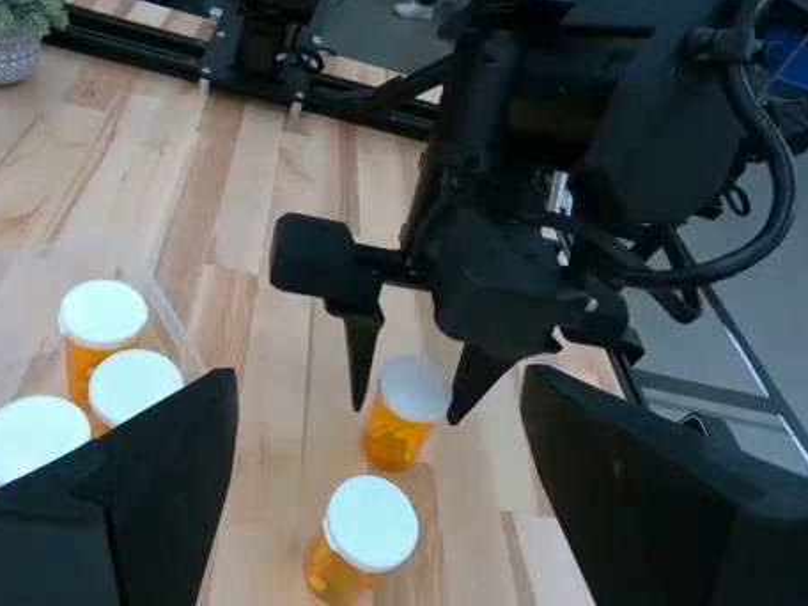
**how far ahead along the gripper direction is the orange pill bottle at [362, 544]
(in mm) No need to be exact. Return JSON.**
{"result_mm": 112}

